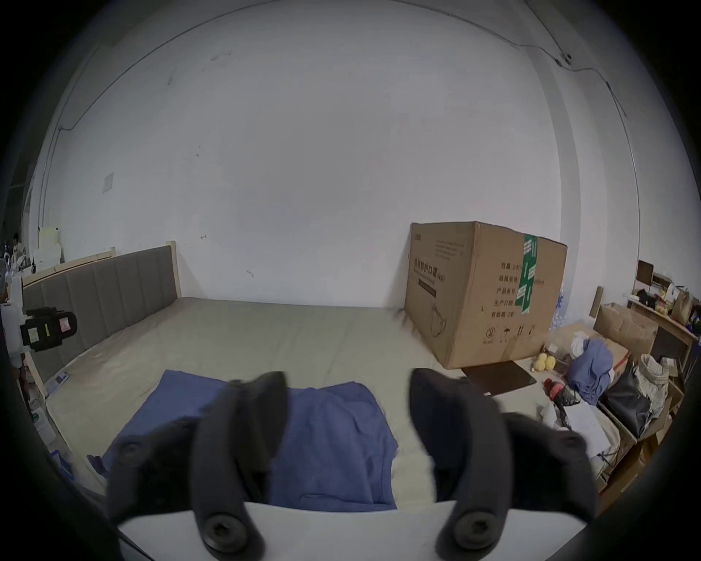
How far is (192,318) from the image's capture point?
0.849 metres

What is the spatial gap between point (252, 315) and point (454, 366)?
0.928 m

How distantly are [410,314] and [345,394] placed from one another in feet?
2.281

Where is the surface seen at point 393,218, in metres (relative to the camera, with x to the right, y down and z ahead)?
(0.237, -0.346, 1.101)

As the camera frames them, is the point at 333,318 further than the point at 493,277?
Yes

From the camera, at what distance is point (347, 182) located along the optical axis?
1041mm

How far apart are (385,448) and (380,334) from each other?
54.2 cm

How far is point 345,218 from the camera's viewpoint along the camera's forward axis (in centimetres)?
109.2

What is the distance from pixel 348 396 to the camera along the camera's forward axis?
0.496 m

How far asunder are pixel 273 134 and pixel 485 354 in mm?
1483

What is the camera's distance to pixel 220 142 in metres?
0.924

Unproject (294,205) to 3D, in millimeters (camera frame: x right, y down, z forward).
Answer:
(-306, -415, 1060)

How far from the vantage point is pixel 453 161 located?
1.014m

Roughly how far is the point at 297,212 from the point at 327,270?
14.31 inches

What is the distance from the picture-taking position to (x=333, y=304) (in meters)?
1.204

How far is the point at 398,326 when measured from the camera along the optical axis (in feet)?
3.143

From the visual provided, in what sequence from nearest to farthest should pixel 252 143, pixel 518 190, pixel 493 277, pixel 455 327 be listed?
1. pixel 493 277
2. pixel 455 327
3. pixel 252 143
4. pixel 518 190

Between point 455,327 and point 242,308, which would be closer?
point 455,327

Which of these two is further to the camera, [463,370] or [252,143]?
[252,143]

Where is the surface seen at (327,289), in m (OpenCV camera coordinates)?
(-0.131, 0.050, 1.181)

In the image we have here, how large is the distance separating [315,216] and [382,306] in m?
0.643

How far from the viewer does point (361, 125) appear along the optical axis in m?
0.956

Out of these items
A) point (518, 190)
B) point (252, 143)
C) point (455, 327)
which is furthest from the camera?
point (518, 190)
